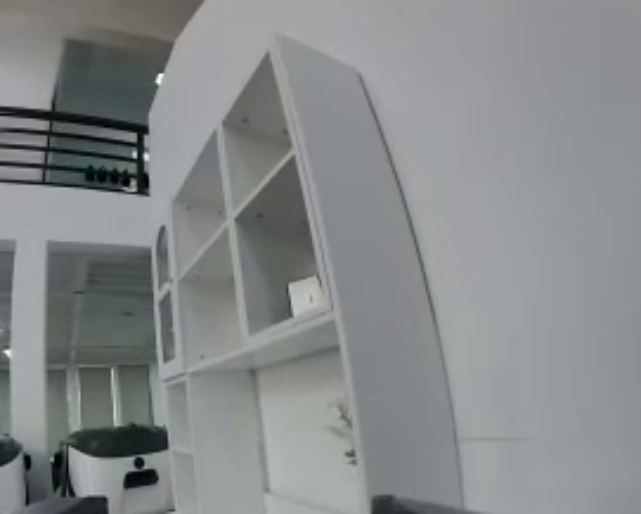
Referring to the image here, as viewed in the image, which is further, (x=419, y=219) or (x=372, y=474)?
(x=419, y=219)

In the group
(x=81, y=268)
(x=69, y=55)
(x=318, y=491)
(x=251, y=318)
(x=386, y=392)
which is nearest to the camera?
(x=386, y=392)

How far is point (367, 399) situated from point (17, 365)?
86.45 inches

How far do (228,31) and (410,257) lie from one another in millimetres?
1571

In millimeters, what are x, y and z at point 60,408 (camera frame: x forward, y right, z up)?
(4953, -4682, -2660)

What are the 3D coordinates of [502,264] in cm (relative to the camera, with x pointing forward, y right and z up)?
(61.7, 31.3, -0.4)

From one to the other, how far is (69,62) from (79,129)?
52.26 inches

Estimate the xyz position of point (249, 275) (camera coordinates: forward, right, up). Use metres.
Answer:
(0.793, -0.157, -0.040)

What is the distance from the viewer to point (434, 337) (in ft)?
2.161

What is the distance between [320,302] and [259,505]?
795mm

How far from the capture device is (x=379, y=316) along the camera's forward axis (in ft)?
1.905

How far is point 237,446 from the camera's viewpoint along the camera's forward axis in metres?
1.009

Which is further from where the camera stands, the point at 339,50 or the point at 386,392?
the point at 339,50

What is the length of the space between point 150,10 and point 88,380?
6.028 meters

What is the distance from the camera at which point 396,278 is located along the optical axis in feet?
2.126

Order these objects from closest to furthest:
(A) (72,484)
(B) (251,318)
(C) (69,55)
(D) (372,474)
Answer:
(D) (372,474) < (B) (251,318) < (A) (72,484) < (C) (69,55)

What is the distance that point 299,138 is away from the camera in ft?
2.165

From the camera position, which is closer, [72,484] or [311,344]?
[311,344]

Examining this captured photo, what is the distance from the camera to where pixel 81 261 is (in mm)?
2563

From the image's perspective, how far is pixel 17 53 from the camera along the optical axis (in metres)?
2.743

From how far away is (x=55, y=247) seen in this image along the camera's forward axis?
2.089 metres

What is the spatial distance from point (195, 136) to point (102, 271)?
1797mm

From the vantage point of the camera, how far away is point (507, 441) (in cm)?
54.5
